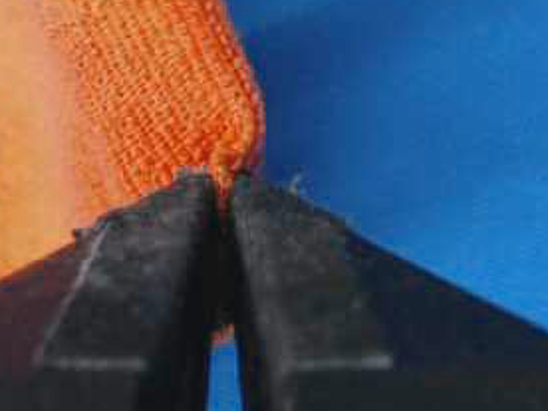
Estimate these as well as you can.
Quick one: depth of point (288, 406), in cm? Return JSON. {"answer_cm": 8.7}
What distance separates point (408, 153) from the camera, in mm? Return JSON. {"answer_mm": 307}
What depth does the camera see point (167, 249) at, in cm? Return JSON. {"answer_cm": 12.0}
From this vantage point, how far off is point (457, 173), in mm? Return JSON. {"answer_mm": 305}
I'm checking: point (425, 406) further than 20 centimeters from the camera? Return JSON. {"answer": false}
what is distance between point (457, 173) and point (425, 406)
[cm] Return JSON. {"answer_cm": 22.7}
